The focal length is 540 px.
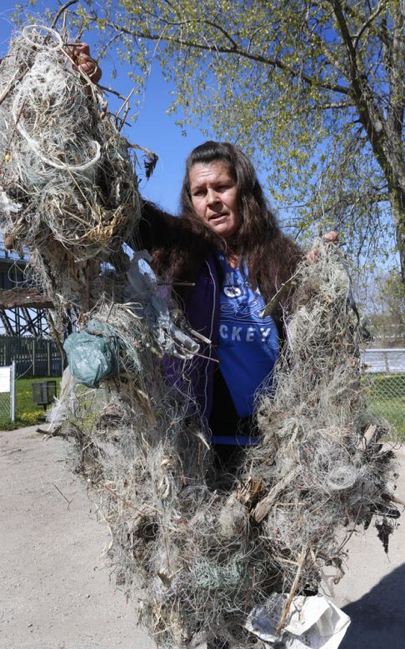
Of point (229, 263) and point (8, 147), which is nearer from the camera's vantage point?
point (8, 147)

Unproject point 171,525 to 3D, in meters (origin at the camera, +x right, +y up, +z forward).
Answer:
(-0.08, -0.54, 1.44)

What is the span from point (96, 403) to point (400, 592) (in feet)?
8.43

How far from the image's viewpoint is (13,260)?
5.08 ft

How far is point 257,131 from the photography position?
917 cm

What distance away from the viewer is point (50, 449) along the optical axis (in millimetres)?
6963

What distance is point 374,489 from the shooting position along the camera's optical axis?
1.62 meters

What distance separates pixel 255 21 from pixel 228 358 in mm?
8788

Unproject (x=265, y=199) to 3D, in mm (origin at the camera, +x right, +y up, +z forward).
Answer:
(227, 450, 1936)

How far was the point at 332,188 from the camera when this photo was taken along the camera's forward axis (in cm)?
902

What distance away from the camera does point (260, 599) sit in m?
1.59

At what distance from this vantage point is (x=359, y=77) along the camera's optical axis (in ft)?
28.0

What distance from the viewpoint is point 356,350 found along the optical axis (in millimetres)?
1657

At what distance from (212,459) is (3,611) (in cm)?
206

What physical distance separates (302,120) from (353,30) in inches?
78.5

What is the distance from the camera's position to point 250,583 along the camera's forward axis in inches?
61.0

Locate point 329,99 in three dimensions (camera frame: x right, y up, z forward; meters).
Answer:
(2.26, 4.00, 9.56)

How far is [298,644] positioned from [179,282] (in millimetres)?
1098

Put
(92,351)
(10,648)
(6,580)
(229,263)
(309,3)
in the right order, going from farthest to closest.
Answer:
(309,3) > (6,580) > (10,648) > (229,263) > (92,351)

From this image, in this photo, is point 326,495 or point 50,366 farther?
point 50,366

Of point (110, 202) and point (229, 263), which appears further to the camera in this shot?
point (229, 263)

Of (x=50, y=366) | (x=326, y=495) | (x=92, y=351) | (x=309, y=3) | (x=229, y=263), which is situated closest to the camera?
(x=92, y=351)

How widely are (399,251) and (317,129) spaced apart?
2508 millimetres
